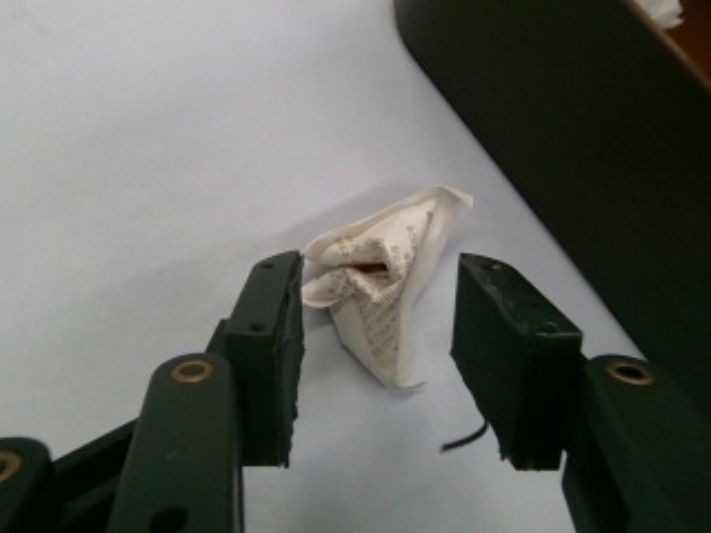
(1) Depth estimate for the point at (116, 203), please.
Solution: 13.2 cm
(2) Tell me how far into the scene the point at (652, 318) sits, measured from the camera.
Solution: 12.9 cm
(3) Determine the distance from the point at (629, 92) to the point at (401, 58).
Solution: 8.0 cm
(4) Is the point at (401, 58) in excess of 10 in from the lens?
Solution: no
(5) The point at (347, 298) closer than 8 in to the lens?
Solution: yes
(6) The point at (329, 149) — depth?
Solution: 14.8 cm
